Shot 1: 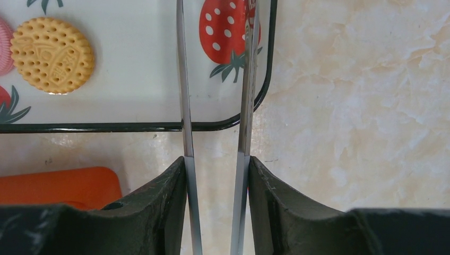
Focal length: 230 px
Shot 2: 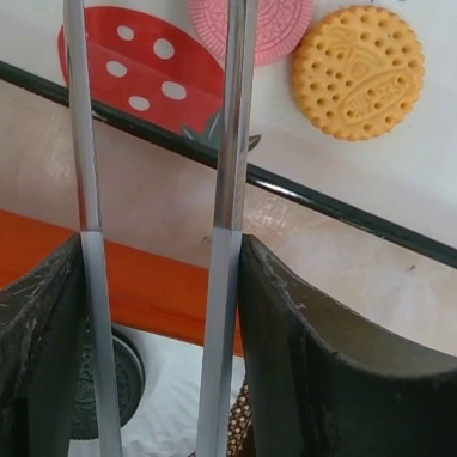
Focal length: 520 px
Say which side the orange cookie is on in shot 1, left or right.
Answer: left
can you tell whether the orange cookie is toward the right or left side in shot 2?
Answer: right
